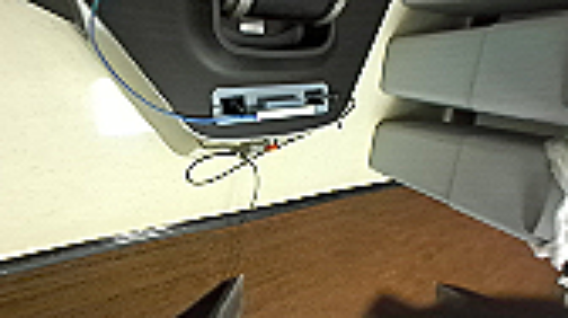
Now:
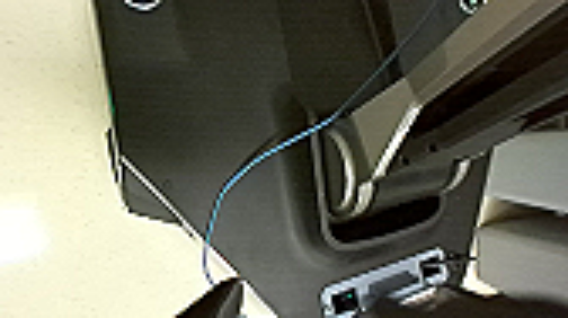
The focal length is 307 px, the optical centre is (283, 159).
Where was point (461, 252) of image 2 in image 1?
[344, 91]
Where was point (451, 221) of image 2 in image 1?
[339, 63]
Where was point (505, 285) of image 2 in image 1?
[390, 169]
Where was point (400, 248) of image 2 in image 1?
[290, 71]
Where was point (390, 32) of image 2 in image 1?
out of view
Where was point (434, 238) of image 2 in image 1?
[322, 70]
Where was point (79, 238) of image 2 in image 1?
out of view
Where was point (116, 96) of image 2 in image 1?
out of view
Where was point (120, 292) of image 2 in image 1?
[16, 119]
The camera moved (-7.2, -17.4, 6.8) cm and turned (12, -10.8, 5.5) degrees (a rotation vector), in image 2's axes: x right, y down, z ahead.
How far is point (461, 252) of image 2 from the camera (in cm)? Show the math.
In image 1: (344, 91)
Lens distortion: small
With the camera's turn undone = (344, 91) rotated by (-12, 10.8, -5.5) degrees = (401, 146)
Disparity in y = 146 - 252 = -106 px
Pixels from centre = 146 - 159 = -13 px
Depth = (focal length * move down - pixels from centre * move ahead) / disparity = (307 * (-17.4) - (-13) * 6.8) / (-106) = (-5341.8 - (-88.4)) / (-106) = -5253.4 / (-106) = 49.6 cm
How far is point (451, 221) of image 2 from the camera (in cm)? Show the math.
In image 1: (339, 63)
Lens distortion: small
With the camera's turn undone = (339, 63) rotated by (-12, 10.8, -5.5) degrees = (391, 120)
Disparity in y = 120 - 221 = -101 px
Pixels from centre = 120 - 159 = -39 px
Depth = (focal length * move down - pixels from centre * move ahead) / disparity = (307 * (-17.4) - (-39) * 6.8) / (-101) = (-5341.8 - (-265.2)) / (-101) = -5076.6 / (-101) = 50.3 cm
